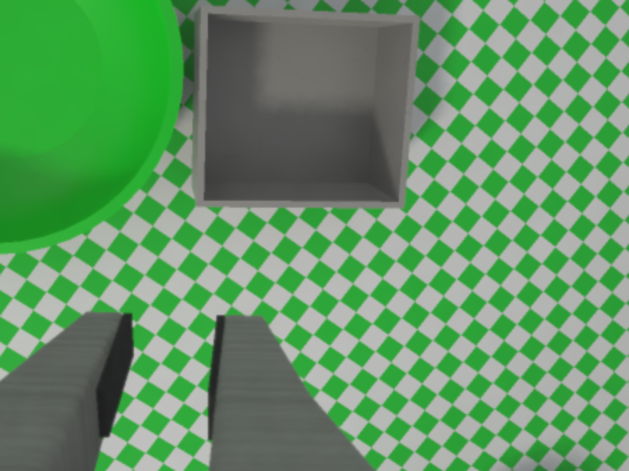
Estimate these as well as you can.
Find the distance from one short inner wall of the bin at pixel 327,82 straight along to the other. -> 70 millimetres
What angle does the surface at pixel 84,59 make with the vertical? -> 90 deg
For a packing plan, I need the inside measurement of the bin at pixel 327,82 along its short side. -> 63 millimetres
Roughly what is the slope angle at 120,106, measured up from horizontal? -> 32 deg
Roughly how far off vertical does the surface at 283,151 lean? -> 90 deg
